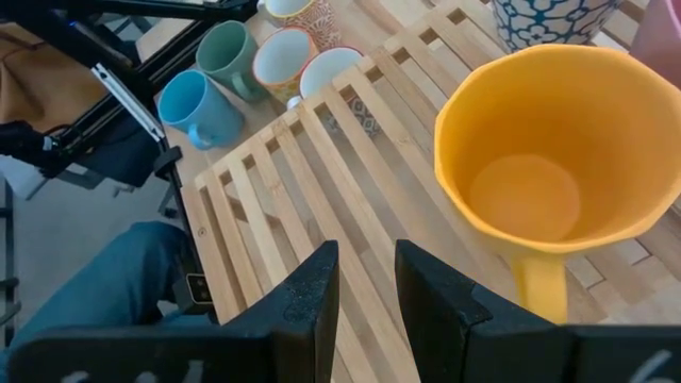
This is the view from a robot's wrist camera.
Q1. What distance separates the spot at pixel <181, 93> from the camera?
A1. 0.507 m

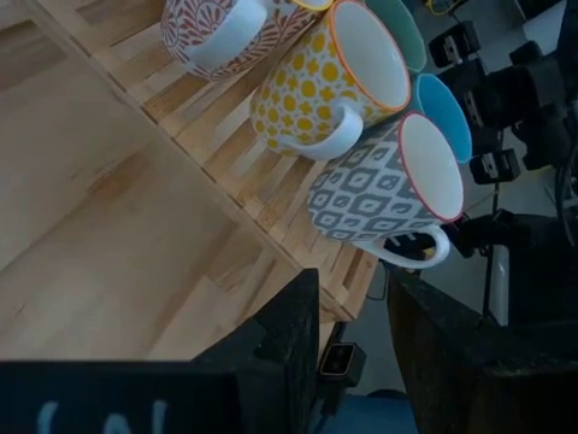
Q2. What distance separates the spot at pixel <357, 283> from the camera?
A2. 0.345 m

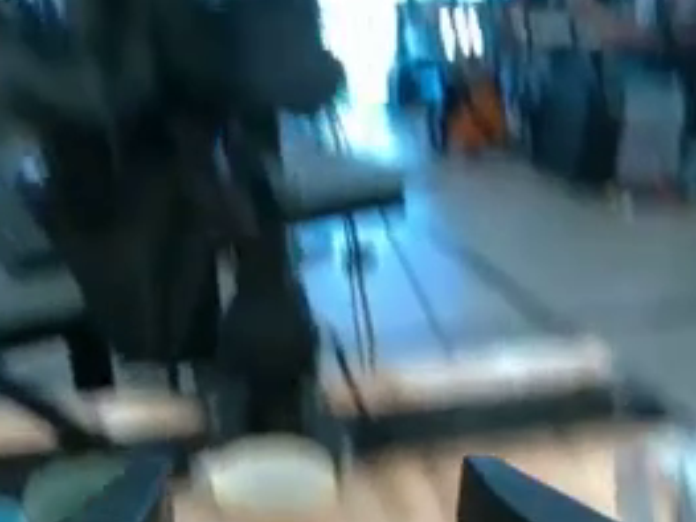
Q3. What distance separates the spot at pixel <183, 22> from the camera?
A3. 0.320 m

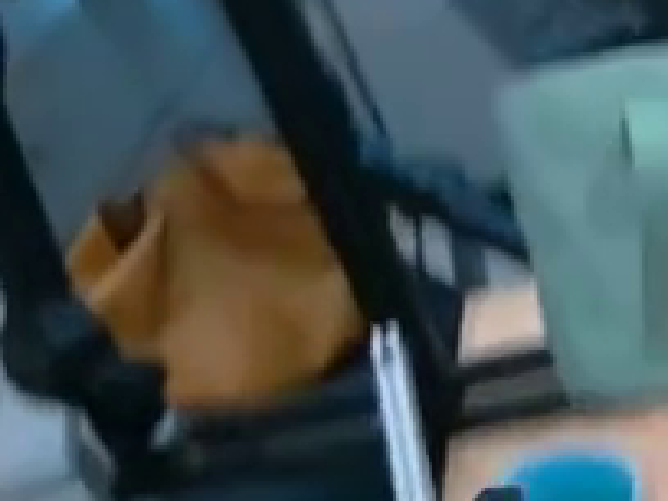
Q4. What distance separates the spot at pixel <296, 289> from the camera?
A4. 1.427 m

